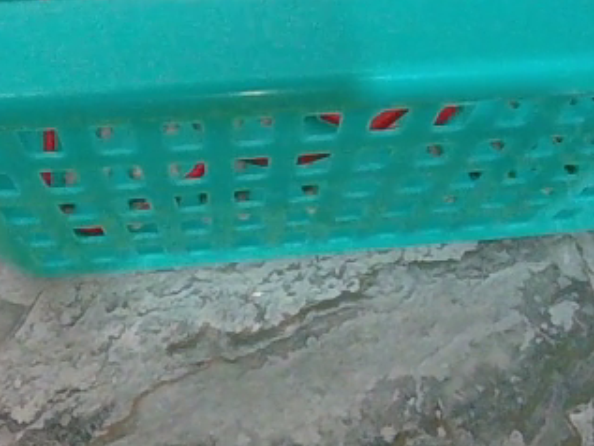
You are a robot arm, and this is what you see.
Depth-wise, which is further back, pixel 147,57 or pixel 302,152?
pixel 302,152
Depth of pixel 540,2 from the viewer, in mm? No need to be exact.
82
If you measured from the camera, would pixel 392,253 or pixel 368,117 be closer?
pixel 368,117
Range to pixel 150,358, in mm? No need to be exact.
168
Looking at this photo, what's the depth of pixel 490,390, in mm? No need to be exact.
168
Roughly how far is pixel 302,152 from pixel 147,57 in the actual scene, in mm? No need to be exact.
50
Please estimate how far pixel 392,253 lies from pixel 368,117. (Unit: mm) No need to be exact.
80
